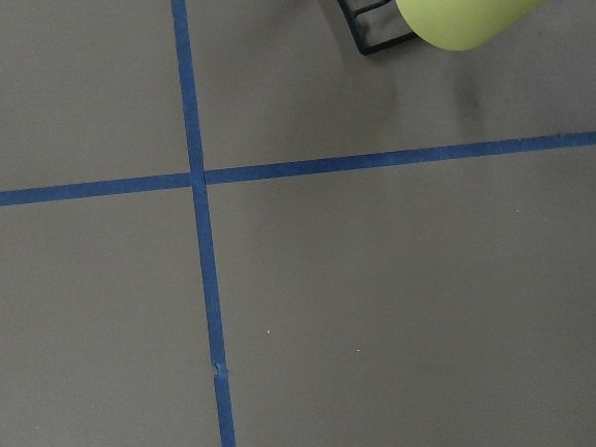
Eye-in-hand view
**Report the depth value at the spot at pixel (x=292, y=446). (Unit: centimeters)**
about 34.3 cm

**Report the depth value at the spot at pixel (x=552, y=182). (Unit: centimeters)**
about 36.0 cm

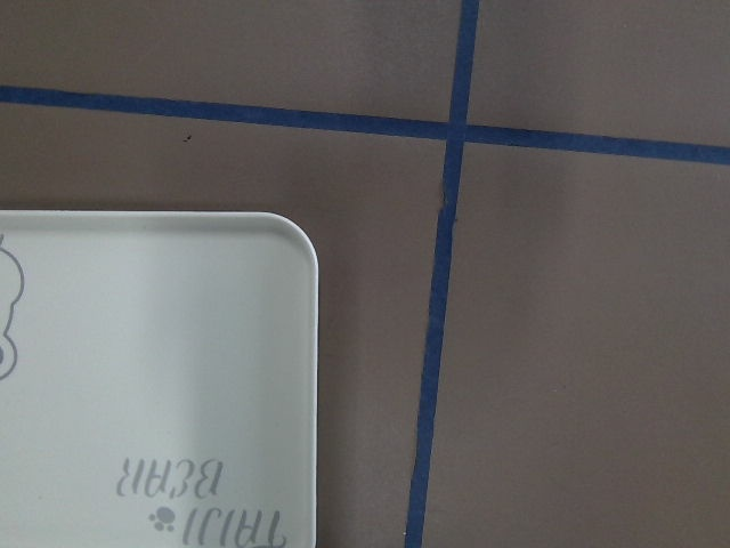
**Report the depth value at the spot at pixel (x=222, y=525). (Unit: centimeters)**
about 32.3 cm

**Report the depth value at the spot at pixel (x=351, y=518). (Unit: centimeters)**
about 32.0 cm

